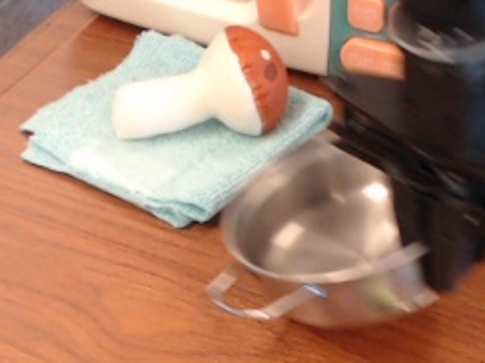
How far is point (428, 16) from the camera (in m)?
0.361
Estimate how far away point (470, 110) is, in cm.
38.0
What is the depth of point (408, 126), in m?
0.400
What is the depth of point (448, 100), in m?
0.378
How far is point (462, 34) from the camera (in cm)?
35.9
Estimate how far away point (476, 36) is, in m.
0.359
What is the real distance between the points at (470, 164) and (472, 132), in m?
0.010
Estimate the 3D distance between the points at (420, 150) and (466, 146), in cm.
1.7
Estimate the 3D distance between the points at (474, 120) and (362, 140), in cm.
5.8
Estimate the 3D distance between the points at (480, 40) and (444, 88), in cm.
2.1
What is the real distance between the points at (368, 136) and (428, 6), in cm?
7.9
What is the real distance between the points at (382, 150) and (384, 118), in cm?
2.1
